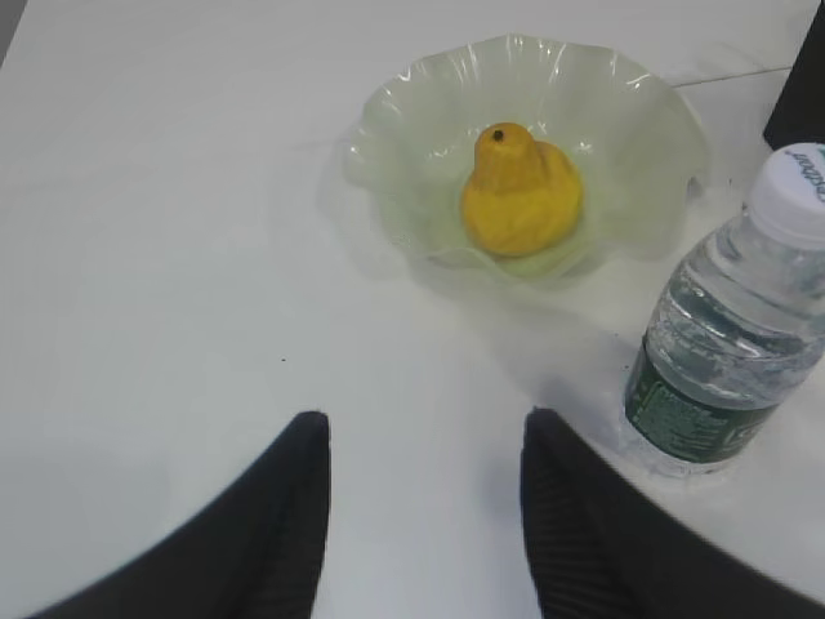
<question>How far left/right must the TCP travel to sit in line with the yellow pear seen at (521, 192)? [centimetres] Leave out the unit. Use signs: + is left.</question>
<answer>-6</answer>
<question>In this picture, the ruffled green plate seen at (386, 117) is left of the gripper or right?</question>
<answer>left</answer>
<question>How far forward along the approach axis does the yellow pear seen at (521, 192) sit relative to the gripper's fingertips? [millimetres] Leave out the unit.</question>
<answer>259</answer>
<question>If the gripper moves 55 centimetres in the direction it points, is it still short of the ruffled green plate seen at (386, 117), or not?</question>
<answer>No</answer>
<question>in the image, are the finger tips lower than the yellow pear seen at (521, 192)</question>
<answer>Yes</answer>
